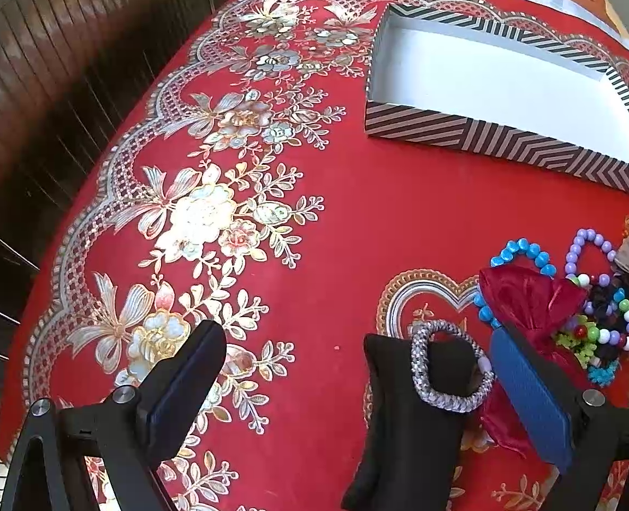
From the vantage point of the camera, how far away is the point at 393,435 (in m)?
0.140

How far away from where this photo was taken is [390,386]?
152 mm

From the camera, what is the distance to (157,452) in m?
0.066

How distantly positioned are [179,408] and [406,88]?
31.6cm

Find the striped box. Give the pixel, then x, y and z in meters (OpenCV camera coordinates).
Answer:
(503, 143), at (0.146, -0.088, 0.223)

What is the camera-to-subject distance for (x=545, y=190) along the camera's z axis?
0.740 feet

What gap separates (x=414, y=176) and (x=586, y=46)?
1.398 ft

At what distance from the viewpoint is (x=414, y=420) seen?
5.49 inches

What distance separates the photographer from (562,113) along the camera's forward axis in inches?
10.51

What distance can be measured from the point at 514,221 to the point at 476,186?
40mm

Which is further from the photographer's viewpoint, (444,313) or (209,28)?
(209,28)

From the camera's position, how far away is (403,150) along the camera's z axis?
252 millimetres

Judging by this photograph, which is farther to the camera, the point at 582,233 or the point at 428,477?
the point at 582,233

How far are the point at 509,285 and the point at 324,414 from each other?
0.423 ft

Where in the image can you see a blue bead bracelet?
(523,257)

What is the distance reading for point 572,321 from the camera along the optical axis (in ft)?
0.526

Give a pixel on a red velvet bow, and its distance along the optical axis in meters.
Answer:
[526,301], 0.163 meters

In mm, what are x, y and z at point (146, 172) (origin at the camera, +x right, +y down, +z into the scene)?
(-153, -71, 268)

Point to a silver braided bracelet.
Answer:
(452,366)

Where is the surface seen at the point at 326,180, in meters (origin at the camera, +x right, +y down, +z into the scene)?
(0.009, -0.055, 0.245)

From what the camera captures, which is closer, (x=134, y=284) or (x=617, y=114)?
(x=134, y=284)
